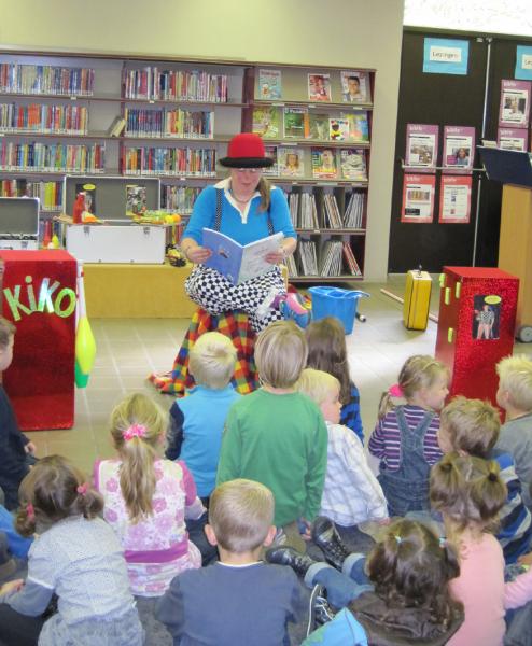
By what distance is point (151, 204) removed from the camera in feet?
25.9

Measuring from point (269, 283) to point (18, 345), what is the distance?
1.29 metres

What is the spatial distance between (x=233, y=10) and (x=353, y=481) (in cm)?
614

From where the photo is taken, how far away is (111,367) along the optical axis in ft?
19.5

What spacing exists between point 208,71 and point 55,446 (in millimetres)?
4951

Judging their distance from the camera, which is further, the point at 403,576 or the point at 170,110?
the point at 170,110

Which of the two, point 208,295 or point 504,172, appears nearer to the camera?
point 208,295

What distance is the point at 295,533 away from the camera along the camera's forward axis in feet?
10.6

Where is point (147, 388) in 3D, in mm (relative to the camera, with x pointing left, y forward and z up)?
(694, 5543, -380)

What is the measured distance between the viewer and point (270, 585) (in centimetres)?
230

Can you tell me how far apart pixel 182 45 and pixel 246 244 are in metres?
4.33

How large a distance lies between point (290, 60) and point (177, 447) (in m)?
5.95

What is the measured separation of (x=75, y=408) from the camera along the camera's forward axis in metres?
5.12

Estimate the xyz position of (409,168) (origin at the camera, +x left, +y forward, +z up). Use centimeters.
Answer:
(-142, 941, 153)

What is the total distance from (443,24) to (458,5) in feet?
0.77

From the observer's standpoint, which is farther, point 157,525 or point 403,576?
point 157,525

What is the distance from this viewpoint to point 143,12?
8.35m

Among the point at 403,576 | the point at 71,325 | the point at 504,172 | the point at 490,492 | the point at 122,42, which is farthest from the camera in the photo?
the point at 122,42

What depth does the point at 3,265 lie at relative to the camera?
4.42 metres

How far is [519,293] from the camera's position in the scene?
6.90m

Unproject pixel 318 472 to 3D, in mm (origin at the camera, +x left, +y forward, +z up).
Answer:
(-175, 3191, -501)

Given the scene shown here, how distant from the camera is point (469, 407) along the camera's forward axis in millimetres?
3215

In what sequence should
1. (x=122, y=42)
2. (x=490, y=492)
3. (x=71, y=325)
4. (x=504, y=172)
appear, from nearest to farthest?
(x=490, y=492), (x=71, y=325), (x=504, y=172), (x=122, y=42)
